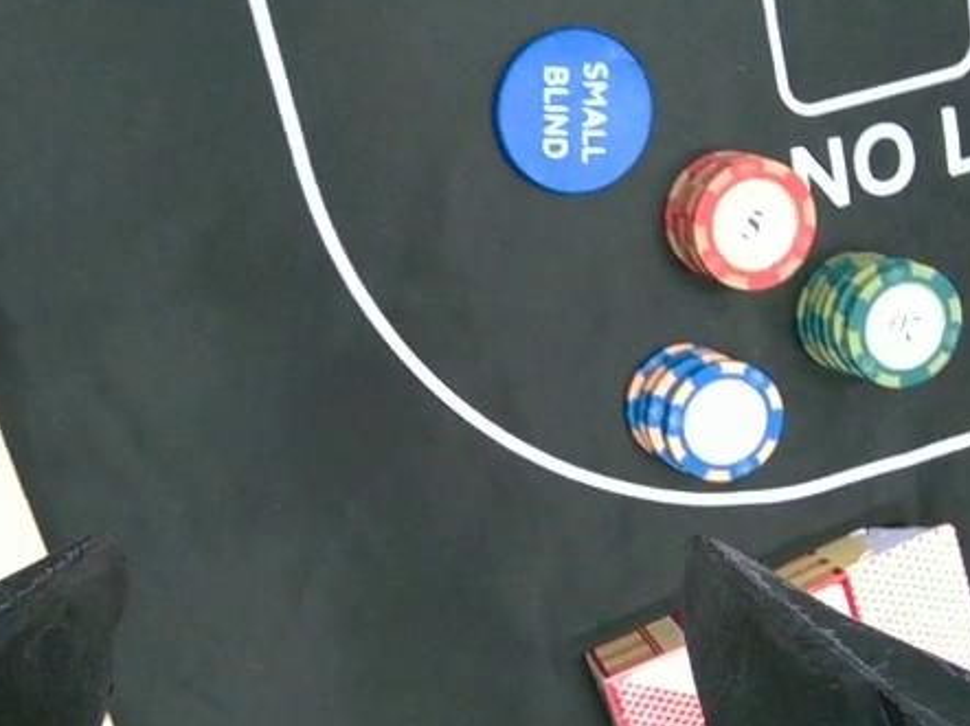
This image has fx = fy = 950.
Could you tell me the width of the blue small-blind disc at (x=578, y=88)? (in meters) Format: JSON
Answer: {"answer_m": 0.049}
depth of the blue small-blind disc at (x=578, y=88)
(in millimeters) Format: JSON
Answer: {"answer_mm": 285}
